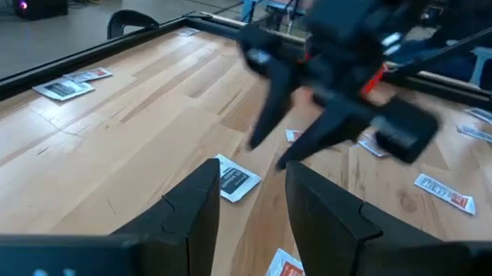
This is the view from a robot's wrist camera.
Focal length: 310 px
Q1. Because of the thin white packet at (462, 201), which side of the frame is the risky lane, left or right?
A: left B: right
A1. B: right

Q2. If this picture were projected onto a translucent screen, which side would the thin white packet at (462, 201) be on for someone watching from behind it: left or right?
A: left B: right
A2. A: left

